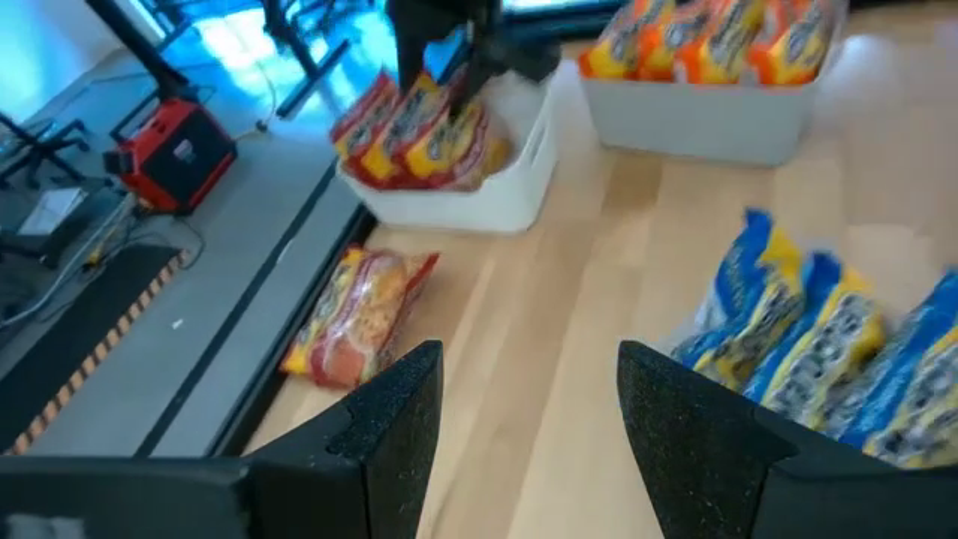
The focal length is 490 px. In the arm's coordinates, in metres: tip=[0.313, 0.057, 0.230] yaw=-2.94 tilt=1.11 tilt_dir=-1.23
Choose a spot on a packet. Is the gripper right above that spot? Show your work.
Packet: pixel (830, 345)
Spot straight below the gripper: below the picture
Error right in the picture ≈ 0.124 m
Error up in the picture ≈ 0.071 m
Picture right, in the arm's axes = (cos(yaw), sin(yaw)) = (cos(-2.94), sin(-2.94)) = (-0.980, -0.200)
Picture up, in the arm's axes = (-sin(yaw), cos(yaw)) = (0.200, -0.980)
Move = error right × picture right + error up × picture up = 0.124 × (-0.980, -0.200) + 0.071 × (0.200, -0.980) = (-0.107, -0.094) m
New position = tip + move = (0.313, 0.057) + (-0.107, -0.094) = (0.206, -0.037) m
Distance to move = √((-0.107)² + (-0.094)²) = 0.142 m
Lined up (within 0.02 m)? 0.142 ≥ 0.02, so no
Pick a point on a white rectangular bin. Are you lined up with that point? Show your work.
White rectangular bin: pixel (497, 208)
Spot straight below the gripper: below the picture
Error right in the picture ≈ -0.049 m
Error up in the picture ≈ 0.279 m
Picture right, in the arm's axes = (cos(yaw), sin(yaw)) = (cos(-2.94), sin(-2.94)) = (-0.980, -0.200)
Picture up, in the arm's axes = (-sin(yaw), cos(yaw)) = (0.200, -0.980)
Move = error right × picture right + error up × picture up = -0.049 × (-0.980, -0.200) + 0.279 × (0.200, -0.980) = (0.104, -0.264) m
New position = tip + move = (0.313, 0.057) + (0.104, -0.264) = (0.417, -0.207) m
Distance to move = √(0.104² + (-0.264)²) = 0.284 m
Lined up (within 0.02 m)? 0.284 ≥ 0.02, so no
